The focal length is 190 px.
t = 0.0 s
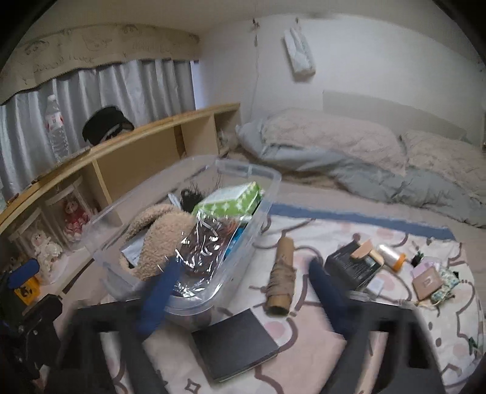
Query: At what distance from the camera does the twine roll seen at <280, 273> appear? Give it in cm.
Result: ~36.4 cm
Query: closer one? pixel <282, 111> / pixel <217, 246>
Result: pixel <217, 246>
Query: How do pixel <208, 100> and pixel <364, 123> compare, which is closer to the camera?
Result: pixel <364, 123>
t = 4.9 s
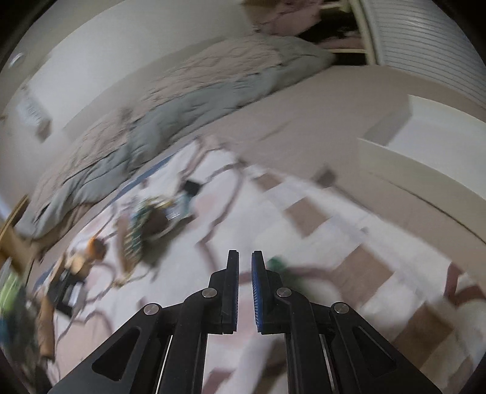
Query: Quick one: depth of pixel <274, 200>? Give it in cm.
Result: ~19.6 cm
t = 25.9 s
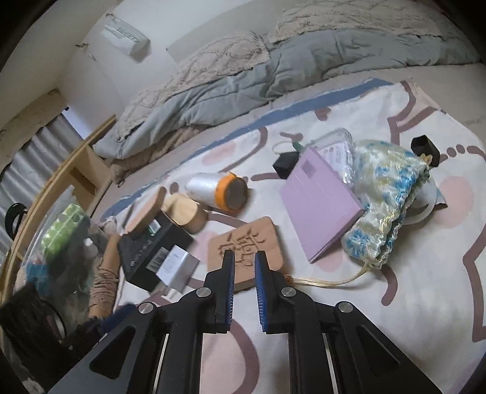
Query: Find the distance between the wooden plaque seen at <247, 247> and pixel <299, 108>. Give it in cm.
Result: ~25.0 cm
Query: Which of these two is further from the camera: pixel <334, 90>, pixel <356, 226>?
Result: pixel <334, 90>
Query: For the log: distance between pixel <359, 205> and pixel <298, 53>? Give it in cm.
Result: ~48.4 cm
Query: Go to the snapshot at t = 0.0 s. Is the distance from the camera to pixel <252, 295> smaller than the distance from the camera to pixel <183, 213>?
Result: no
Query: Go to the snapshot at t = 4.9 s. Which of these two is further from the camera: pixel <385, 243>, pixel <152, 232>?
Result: pixel <152, 232>
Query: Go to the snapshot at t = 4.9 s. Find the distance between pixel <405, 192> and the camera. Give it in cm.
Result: ~16.4 cm
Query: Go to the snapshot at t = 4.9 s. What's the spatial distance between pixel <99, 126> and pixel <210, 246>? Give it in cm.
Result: ~74.2 cm
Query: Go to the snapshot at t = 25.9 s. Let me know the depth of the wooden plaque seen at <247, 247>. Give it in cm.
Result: ~17.2 cm
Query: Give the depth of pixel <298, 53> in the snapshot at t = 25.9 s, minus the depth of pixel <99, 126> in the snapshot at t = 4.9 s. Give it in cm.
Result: -17.6 cm
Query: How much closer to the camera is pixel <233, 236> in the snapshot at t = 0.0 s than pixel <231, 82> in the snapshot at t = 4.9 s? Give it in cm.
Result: 34.1 cm
